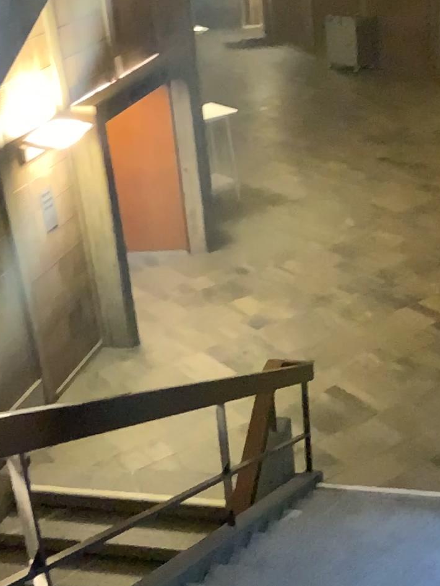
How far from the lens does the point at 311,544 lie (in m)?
4.79

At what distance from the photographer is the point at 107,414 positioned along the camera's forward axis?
3.13 meters

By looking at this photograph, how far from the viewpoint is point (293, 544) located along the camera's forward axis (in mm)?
4777

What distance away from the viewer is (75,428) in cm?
295
